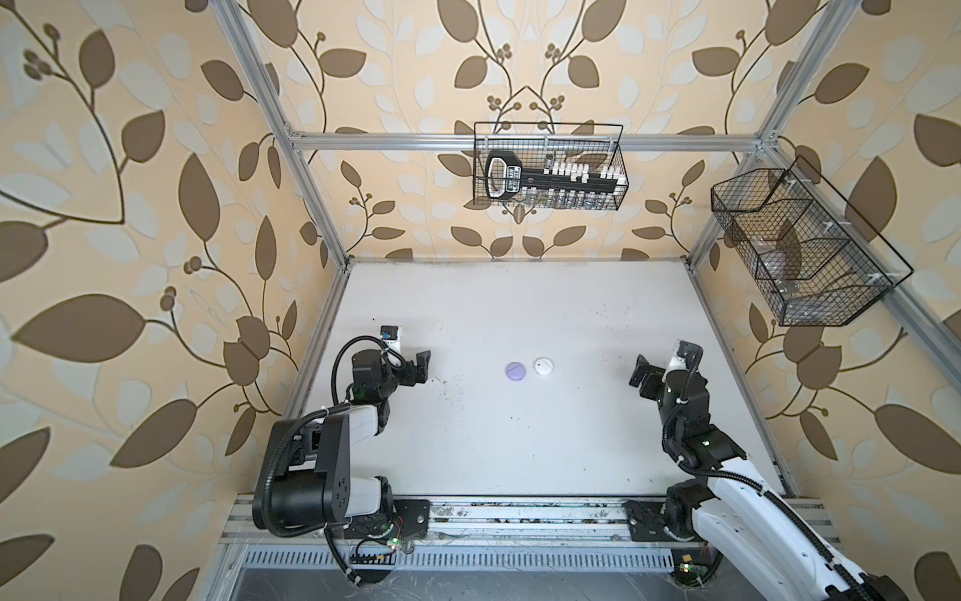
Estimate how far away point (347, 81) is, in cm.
85.0
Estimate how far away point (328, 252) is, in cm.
120.9
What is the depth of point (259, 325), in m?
0.86
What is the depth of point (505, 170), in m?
0.84
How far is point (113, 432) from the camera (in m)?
0.54
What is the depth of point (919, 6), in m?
0.65
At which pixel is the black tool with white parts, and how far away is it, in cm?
(506, 175), 84.7 cm
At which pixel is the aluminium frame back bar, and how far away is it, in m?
(296, 141), 0.932 m
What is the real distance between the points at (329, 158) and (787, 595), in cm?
123.2
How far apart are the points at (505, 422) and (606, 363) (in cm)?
32.0
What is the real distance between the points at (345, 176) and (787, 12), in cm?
107.3
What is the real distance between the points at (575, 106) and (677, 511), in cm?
87.3
